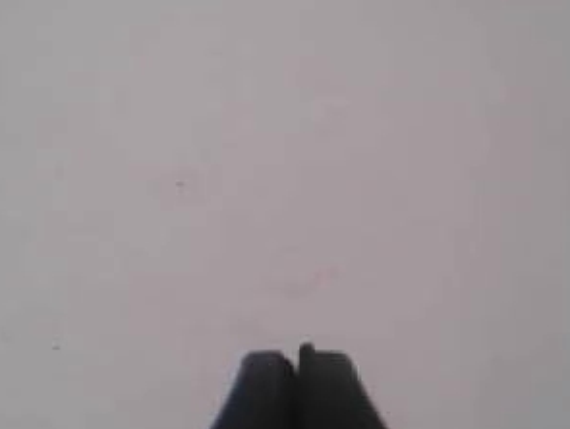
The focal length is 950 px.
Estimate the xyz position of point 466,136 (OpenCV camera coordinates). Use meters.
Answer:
(0.066, -0.029, 0.346)

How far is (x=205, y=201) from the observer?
331 millimetres

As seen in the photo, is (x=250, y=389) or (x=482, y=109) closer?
(x=250, y=389)

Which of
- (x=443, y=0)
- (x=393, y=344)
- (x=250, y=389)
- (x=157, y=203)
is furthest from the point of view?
(x=443, y=0)

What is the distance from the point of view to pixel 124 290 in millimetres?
304

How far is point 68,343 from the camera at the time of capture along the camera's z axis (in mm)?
292

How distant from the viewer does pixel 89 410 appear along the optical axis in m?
0.274

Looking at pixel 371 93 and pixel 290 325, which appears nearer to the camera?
pixel 290 325

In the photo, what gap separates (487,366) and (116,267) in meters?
0.122

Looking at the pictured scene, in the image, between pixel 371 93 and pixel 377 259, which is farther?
pixel 371 93

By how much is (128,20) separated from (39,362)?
0.599ft

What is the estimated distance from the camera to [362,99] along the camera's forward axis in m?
0.366

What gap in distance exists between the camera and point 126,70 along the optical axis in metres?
0.389

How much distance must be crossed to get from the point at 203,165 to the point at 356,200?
0.059 m

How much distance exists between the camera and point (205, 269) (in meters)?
0.309

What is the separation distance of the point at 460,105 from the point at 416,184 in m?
0.047

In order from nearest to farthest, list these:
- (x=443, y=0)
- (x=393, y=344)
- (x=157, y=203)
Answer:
(x=393, y=344)
(x=157, y=203)
(x=443, y=0)

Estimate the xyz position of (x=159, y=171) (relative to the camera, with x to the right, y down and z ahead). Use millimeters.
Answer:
(-46, -16, 344)

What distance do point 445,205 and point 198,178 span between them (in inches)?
3.46

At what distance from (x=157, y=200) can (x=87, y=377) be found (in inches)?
2.96

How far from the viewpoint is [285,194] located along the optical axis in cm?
33.1

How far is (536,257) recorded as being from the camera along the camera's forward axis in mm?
303

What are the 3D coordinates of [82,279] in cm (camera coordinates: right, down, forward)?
(-6.6, 2.1, 31.0)
